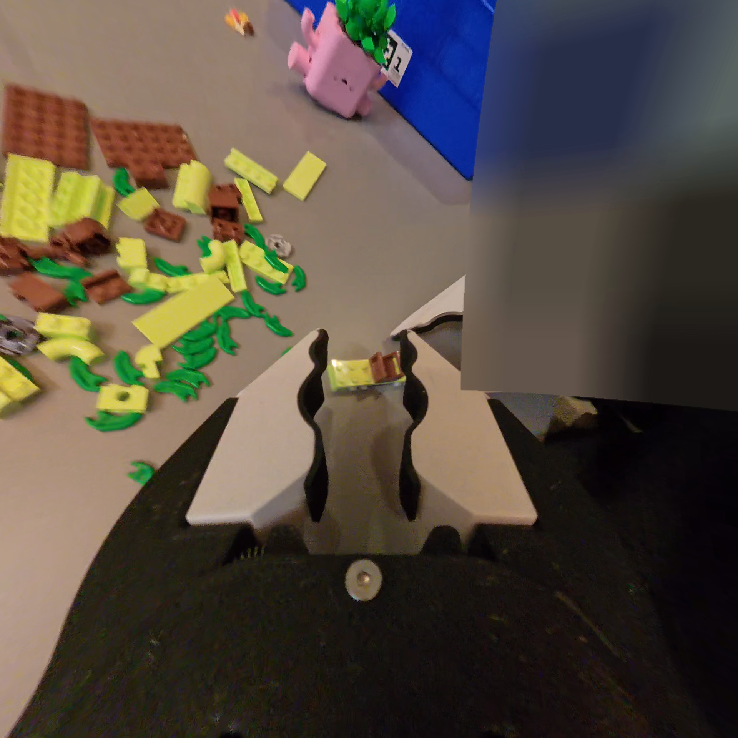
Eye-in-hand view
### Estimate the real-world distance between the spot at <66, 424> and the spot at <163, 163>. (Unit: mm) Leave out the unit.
158

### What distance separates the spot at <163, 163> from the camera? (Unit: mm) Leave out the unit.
187

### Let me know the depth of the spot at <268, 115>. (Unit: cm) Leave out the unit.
24.3

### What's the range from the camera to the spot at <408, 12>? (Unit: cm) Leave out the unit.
26.0

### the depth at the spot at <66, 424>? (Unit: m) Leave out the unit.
0.131

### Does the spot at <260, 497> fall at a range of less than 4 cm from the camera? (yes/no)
No.

